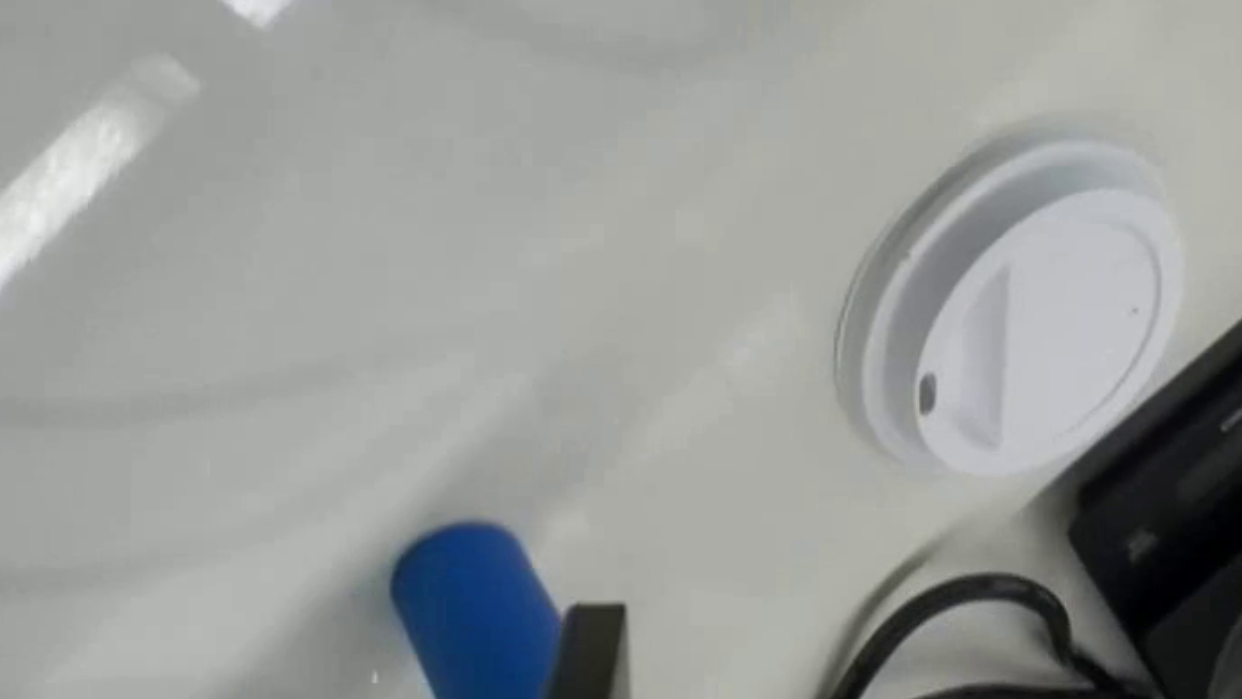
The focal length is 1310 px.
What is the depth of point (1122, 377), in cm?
32.5
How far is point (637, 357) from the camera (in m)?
0.27
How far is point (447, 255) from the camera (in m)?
0.23
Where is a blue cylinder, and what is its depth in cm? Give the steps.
Location: (474, 604)
Edge pixels: (418, 658), (551, 599)
Size in the image = √((551 - 418)² + (658 - 599)²) = 145 px
Physical size ≈ 2.8 cm
Depth = focal length · physical size / size in the image = 1310 · 2.8 / 145 = 25.3 cm
